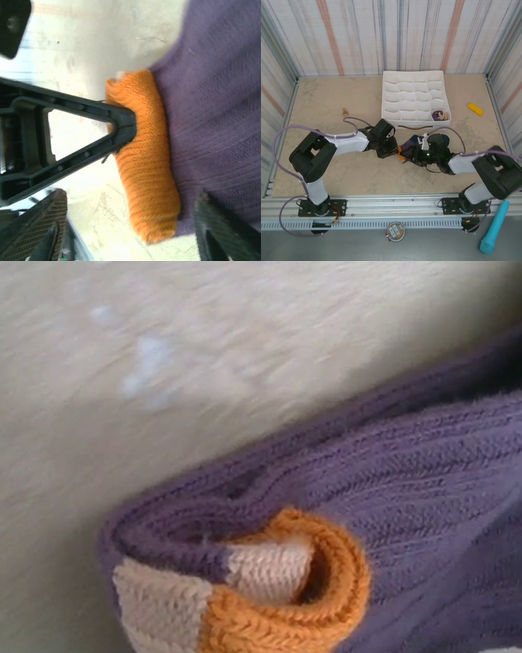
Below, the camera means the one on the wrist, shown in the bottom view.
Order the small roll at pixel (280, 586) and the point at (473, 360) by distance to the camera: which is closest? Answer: The small roll at pixel (280, 586) is closer.
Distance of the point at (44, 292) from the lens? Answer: 6.9 cm or so.
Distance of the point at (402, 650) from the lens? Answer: The camera is 14.1 cm from the point at (402, 650).
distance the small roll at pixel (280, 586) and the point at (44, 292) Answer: I'd say 4.9 cm.
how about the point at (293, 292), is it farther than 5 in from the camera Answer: Nope.
